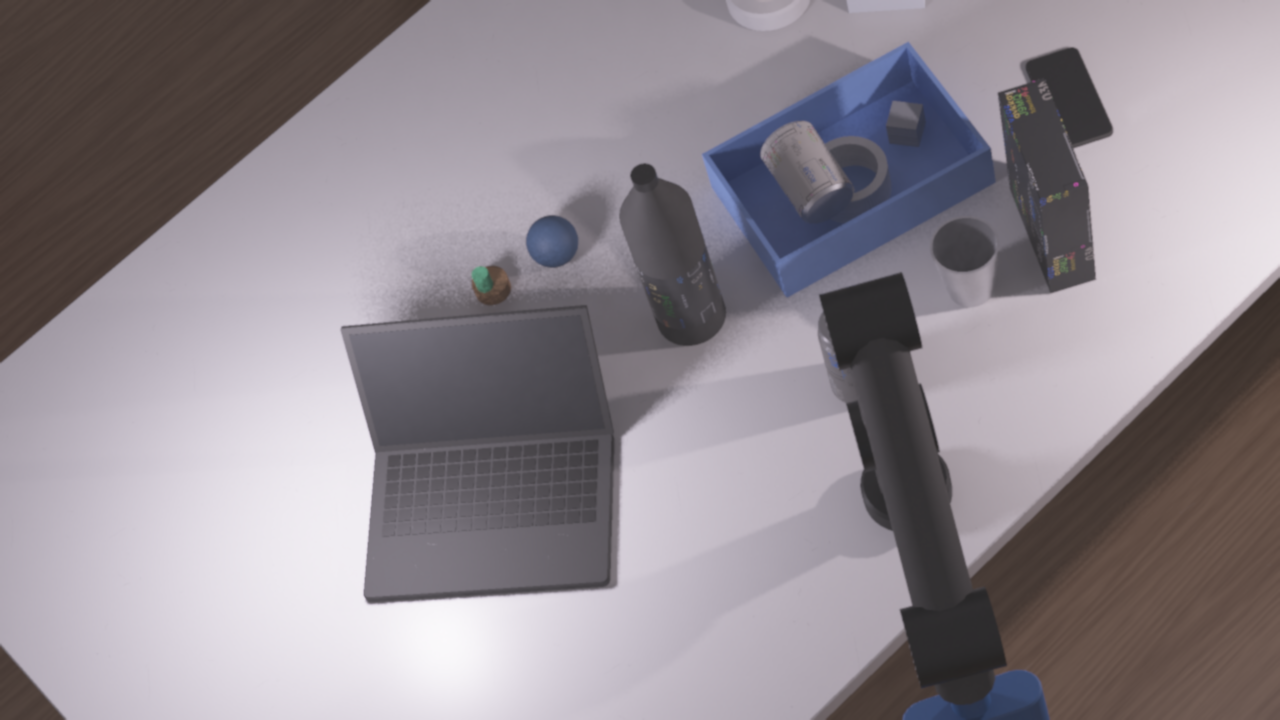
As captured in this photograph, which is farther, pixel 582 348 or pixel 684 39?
pixel 684 39

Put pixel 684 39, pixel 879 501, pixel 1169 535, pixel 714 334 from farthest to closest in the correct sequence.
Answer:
pixel 1169 535
pixel 684 39
pixel 714 334
pixel 879 501

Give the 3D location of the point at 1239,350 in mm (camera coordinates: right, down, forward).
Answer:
(923, -15, 3933)

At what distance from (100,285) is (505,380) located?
0.65 metres

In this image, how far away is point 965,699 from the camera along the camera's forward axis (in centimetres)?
252.3

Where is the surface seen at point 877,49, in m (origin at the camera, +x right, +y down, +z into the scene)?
(0.309, -0.404, 3.322)

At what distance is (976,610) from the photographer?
2.47 metres

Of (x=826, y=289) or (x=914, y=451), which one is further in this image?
(x=826, y=289)

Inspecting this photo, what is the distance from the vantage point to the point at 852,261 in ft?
10.38

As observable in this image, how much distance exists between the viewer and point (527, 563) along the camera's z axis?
9.920 ft

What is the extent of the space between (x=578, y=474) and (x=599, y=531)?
8.3 centimetres

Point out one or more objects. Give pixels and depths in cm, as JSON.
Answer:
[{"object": "ball", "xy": [552, 241], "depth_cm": 319.3}, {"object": "phone", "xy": [1073, 95], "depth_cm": 321.5}]

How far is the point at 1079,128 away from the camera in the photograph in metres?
3.19

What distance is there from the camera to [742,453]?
3.06 metres

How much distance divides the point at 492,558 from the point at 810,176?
23.57 inches

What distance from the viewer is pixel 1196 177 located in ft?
10.26

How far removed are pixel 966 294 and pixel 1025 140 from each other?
21.2 cm

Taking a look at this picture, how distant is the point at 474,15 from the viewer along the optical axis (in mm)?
3484
